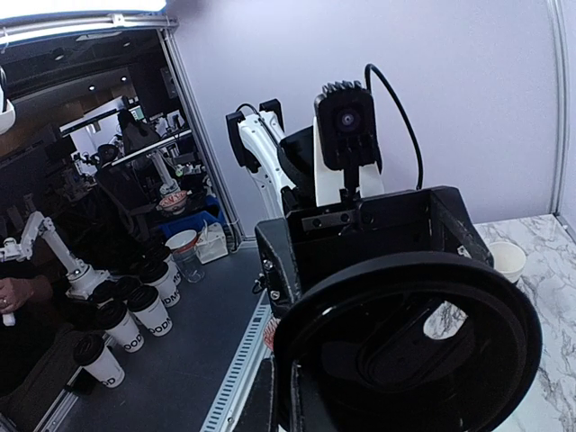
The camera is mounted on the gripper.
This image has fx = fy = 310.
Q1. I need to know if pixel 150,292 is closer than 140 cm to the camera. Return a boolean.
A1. True

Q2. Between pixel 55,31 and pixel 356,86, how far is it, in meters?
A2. 0.573 m.

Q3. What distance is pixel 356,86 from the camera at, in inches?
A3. 6.8 in.

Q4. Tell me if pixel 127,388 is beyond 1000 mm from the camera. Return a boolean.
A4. False

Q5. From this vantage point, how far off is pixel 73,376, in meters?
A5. 0.615 m.

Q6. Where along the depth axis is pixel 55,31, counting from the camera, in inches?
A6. 15.6 in.

